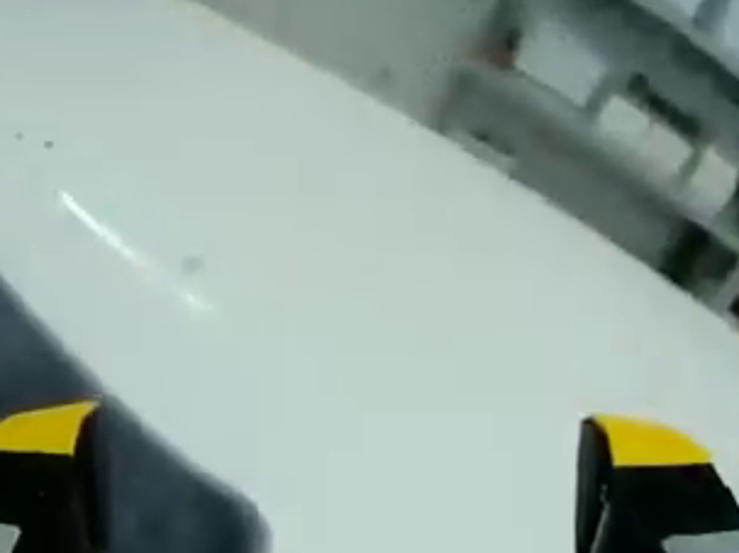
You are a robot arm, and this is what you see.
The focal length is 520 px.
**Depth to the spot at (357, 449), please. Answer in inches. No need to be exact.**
Roughly 14in

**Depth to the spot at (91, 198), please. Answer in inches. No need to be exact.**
Roughly 16in

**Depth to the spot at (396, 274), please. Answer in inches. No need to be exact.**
Roughly 21in

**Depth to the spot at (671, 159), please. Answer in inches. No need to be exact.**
Roughly 76in

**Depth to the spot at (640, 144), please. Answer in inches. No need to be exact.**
Roughly 76in

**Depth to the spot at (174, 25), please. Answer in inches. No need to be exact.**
Roughly 30in

